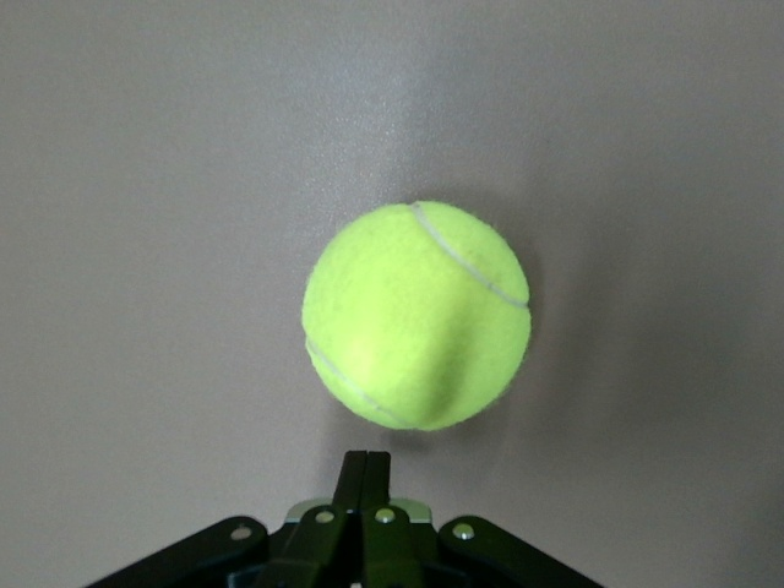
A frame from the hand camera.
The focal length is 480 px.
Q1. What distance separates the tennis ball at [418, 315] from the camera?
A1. Approximately 4.2in.

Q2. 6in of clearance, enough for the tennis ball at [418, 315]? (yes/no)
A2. Yes.

